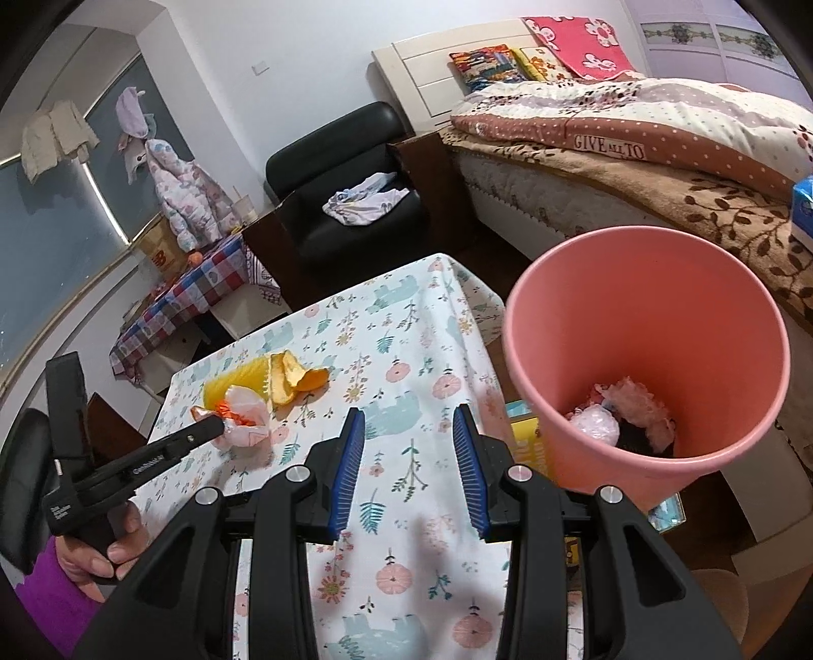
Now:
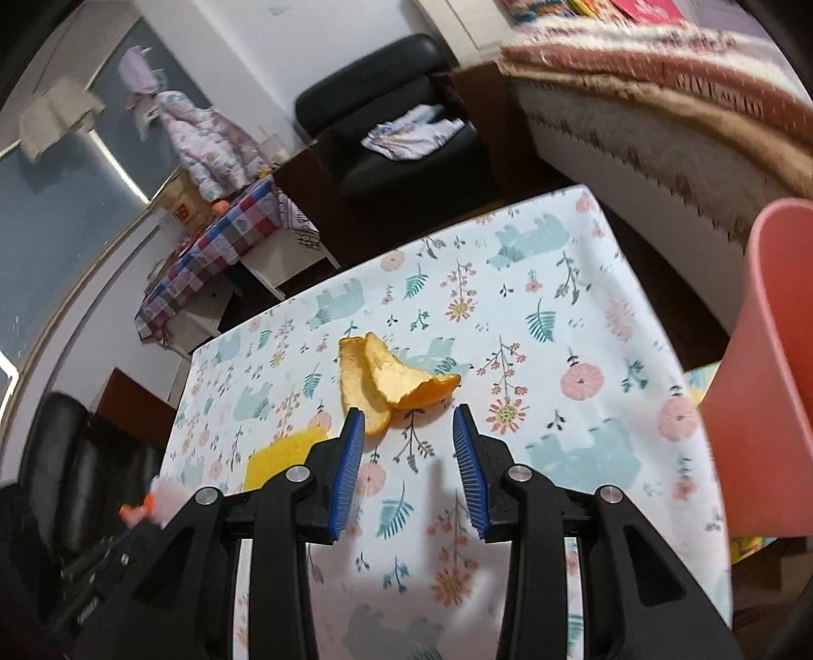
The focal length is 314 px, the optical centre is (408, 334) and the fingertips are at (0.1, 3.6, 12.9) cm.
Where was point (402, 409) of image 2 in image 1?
[298, 390]
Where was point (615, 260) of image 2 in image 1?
[438, 301]
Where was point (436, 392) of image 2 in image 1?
[316, 380]
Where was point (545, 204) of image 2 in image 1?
[410, 268]
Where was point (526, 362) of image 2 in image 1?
[370, 365]
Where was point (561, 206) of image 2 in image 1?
[420, 268]
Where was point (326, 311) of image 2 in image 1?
[270, 344]
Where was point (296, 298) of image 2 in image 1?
[250, 335]
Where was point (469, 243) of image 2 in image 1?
[358, 298]
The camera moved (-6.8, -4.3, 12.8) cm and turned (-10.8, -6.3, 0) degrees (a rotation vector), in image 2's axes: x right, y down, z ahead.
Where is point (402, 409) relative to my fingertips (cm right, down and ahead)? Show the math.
Same point in image 1: (298, 390)
Lens distortion: small
Without the rotation = (298, 390) rotated by (10.8, 6.3, 0) degrees = (337, 329)
Shift in y = 329 - 409 = -80 px
Pixels from centre = 329 - 334 = -5 px
Depth = (focal length * move down - pixels from centre * move ahead) / shift = (314 * (-4.3) - (-5) * 12.8) / (-80) = (-1350.2 - (-64)) / (-80) = -1286.2 / (-80) = 16.1 cm
Right of the camera = (x - centre x) * depth / focal length = (402 - 408) * 16.1 / 314 = -0.3 cm
Down from the camera = (y - centre y) * depth / focal length = (409 - 334) * 16.1 / 314 = 3.8 cm
Offset = (right, down, depth) - fingertips = (-0.3, 3.8, 16.1) - (0.1, 3.6, 12.9) = (-0.4, 0.2, 3.2) cm
Between the fingers? no
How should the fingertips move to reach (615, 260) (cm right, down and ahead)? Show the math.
Same point in image 1: (438, 301)
Lens distortion: too large to triangulate
Depth: about 16.3 cm
Right of the camera: about 13.1 cm
Down from the camera: about -4.7 cm
Offset = (right, down, depth) - fingertips = (13.1, -4.7, 16.3) - (0.1, 3.6, 12.9) = (13.0, -8.3, 3.4) cm
Between the fingers? no
